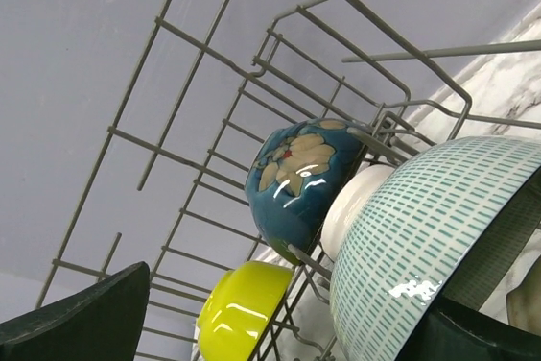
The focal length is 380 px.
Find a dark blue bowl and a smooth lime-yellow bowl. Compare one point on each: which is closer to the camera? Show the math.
Dark blue bowl: at (309, 158), depth ≈ 25.4 cm
Smooth lime-yellow bowl: at (239, 309), depth ≈ 29.1 cm
Compare the depths: 25.4 < 29.1
Closer to the camera: dark blue bowl
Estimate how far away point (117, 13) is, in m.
0.32
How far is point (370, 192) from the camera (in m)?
0.14
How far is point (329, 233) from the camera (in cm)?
15.9
